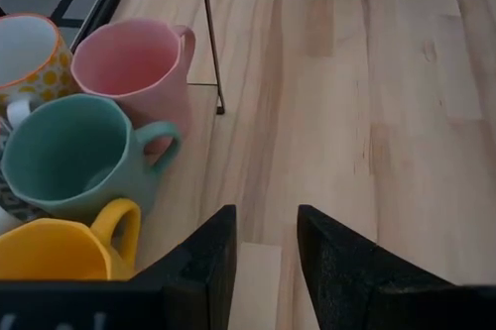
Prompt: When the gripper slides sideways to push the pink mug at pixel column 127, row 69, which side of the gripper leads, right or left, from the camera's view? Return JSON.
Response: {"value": "left"}

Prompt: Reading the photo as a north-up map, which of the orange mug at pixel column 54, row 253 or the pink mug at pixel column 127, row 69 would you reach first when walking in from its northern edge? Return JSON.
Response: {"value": "the pink mug"}

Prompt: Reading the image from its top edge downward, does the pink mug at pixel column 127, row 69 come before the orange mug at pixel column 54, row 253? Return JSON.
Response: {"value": "yes"}

